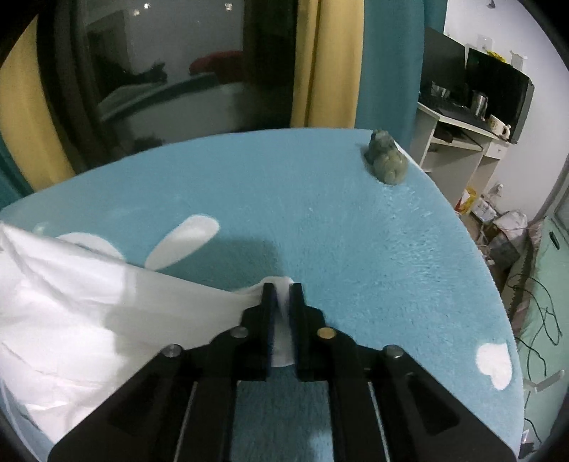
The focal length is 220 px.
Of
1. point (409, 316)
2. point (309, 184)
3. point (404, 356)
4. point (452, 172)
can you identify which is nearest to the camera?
point (404, 356)

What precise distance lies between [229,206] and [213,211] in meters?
0.01

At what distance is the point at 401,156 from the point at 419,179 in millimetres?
34

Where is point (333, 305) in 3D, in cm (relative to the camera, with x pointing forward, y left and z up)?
(12.4, -3.1, -4.1)

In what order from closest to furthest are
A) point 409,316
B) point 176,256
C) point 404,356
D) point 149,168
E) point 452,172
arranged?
point 404,356 < point 409,316 < point 176,256 < point 149,168 < point 452,172

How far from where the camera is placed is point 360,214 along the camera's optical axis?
0.17m

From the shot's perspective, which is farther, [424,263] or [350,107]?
[350,107]

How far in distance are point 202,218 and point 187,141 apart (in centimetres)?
17.5

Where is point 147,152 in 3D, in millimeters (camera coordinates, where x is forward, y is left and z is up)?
(278, 208, 131)

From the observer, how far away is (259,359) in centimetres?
6.8

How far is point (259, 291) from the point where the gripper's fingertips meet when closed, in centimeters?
1.5

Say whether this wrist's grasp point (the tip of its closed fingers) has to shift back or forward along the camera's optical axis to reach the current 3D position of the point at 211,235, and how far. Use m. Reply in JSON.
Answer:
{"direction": "forward", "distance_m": 0.035}

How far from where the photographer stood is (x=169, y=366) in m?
0.06

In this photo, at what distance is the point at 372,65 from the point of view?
447mm

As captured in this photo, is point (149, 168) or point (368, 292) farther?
point (149, 168)

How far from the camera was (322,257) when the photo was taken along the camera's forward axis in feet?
0.48

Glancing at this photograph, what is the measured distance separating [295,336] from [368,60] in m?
0.69

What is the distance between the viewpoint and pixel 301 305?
9.5cm

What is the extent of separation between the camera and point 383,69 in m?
0.46

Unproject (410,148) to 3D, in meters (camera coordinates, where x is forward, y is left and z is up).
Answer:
(0.669, -0.483, 0.328)

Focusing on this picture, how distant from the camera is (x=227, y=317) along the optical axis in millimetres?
123

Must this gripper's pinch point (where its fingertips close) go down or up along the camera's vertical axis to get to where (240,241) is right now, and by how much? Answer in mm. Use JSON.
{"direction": "up", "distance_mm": 33}

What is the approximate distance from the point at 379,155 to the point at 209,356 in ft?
0.74

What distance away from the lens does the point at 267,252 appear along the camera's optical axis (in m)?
0.15

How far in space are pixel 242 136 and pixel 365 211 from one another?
19.4 cm

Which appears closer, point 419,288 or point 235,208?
point 419,288

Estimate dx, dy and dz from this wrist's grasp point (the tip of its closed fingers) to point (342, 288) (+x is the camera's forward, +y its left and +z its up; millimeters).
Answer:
(1, -37, 4)
